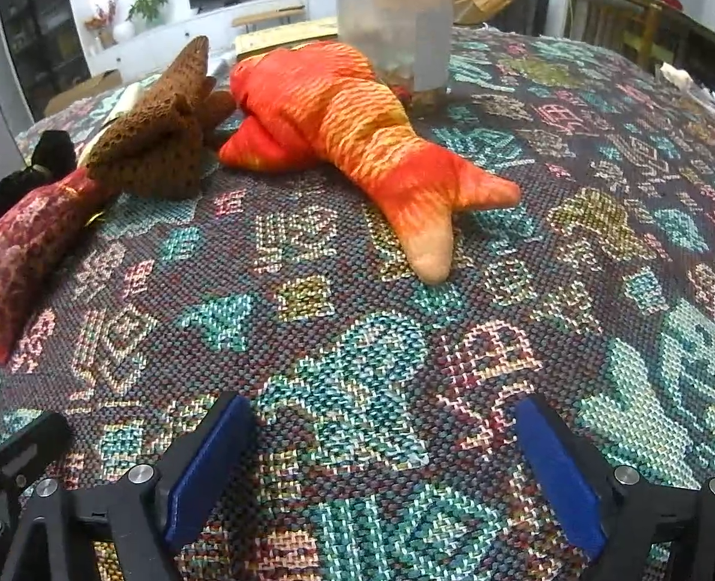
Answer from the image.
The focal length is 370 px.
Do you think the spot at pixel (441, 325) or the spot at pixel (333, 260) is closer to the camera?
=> spot at pixel (441, 325)
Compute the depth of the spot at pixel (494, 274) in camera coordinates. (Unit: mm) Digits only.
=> 148
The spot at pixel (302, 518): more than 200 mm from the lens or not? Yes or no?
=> no
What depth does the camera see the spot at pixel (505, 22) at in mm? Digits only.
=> 1754
